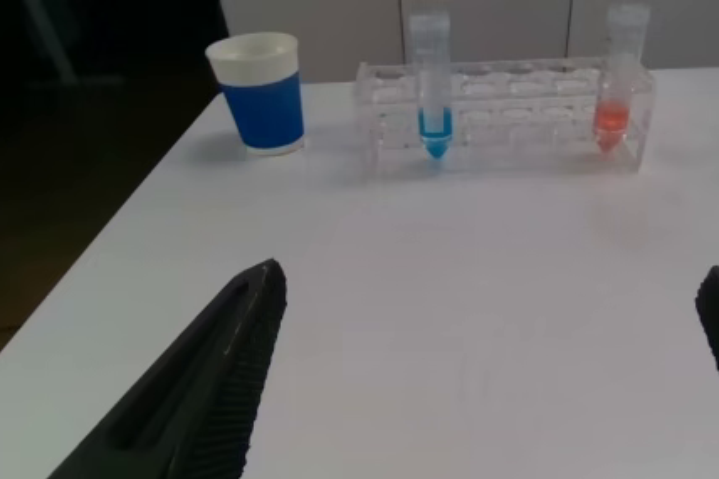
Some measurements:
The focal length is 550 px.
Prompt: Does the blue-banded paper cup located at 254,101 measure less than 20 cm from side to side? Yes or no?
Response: Yes

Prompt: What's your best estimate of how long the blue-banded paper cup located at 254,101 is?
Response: 10.5 cm.

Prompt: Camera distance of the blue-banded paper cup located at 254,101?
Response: I'd estimate 46.6 cm.

